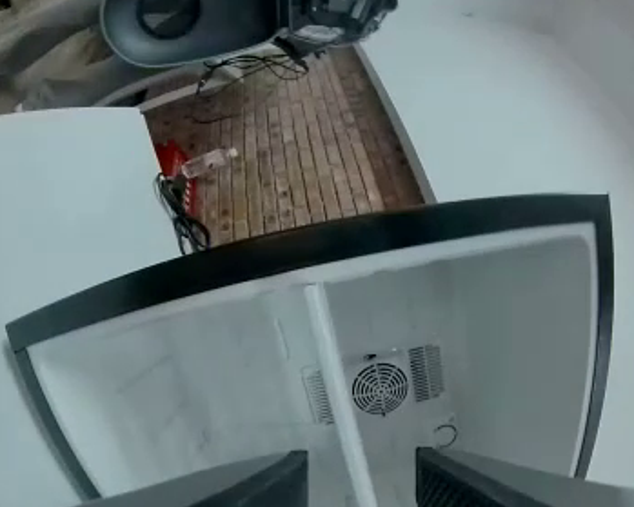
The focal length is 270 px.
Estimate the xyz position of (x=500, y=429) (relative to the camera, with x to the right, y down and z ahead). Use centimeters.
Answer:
(23.1, 21.7, 24.9)

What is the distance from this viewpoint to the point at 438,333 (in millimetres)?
342

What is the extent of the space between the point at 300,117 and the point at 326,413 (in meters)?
1.47

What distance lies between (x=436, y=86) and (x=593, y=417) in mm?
1509

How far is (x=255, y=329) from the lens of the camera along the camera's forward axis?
1.158ft

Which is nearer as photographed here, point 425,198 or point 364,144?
point 425,198

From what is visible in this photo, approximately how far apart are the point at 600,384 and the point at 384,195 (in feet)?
3.51

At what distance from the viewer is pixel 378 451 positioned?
0.34 meters

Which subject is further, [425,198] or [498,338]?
[425,198]

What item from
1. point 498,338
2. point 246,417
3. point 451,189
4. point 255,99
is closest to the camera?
point 498,338

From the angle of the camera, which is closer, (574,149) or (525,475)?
(525,475)

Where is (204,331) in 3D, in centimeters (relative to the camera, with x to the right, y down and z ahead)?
(-15.3, 9.9, 35.2)

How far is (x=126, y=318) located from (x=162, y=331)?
203mm

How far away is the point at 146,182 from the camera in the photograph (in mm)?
466

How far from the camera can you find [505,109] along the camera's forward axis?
1.13m

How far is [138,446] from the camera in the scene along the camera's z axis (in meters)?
0.20

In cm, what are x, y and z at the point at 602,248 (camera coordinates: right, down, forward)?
(19.8, -1.7, 13.6)

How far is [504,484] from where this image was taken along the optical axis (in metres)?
0.04

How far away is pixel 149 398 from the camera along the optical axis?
248 millimetres

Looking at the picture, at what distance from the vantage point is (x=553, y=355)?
0.17 meters

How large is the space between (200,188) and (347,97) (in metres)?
0.92

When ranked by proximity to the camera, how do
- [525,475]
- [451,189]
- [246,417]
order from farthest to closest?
1. [451,189]
2. [246,417]
3. [525,475]

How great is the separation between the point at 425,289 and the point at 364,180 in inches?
36.28
